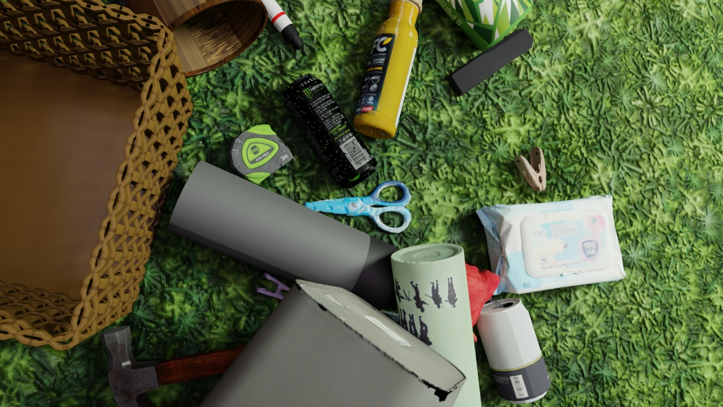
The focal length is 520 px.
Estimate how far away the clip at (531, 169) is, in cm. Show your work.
Edges: (535, 147), (535, 191)
Actual size across the view ~ 5.8 cm
Size in the image = 191 - 147 = 44 px
Distance = focal length * actual size / size in the image = 520 * 5.8 / 44 = 68.5 cm
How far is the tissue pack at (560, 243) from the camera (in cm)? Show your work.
Edges: (488, 252), (617, 234)
Actual size across the view ~ 16.5 cm
Size in the image = sqrt((617 - 488)**2 + (252 - 234)**2) = 130 px
Distance = focal length * actual size / size in the image = 520 * 16.5 / 130 = 66.0 cm
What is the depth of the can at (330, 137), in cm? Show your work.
Edges: (295, 80), (362, 180)
Actual size across the view ~ 14.2 cm
Size in the image = sqrt((362 - 295)**2 + (180 - 80)**2) = 120 px
Distance = focal length * actual size / size in the image = 520 * 14.2 / 120 = 61.5 cm
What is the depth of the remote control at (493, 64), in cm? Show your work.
Edges: (452, 87), (530, 34)
Actual size across the view ~ 12.6 cm
Size in the image = sqrt((530 - 452)**2 + (87 - 34)**2) = 94 px
Distance = focal length * actual size / size in the image = 520 * 12.6 / 94 = 69.7 cm
